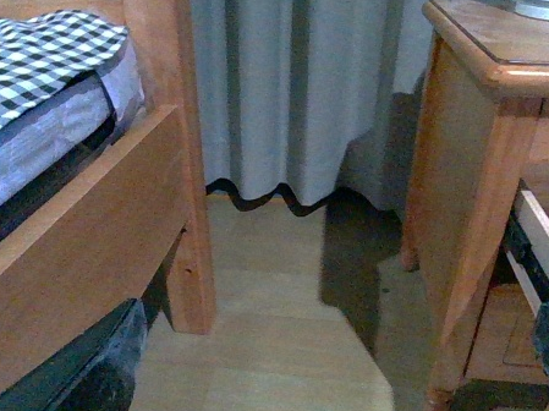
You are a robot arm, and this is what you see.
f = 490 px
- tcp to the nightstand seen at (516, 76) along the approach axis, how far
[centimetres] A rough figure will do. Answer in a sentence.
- Depth-wise, along the approach, the nightstand seen at (516, 76) lies in front of the fingers by 32 centimetres.
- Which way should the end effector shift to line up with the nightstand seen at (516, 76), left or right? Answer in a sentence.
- Aligning the TCP with the nightstand seen at (516, 76) requires a shift to the right.
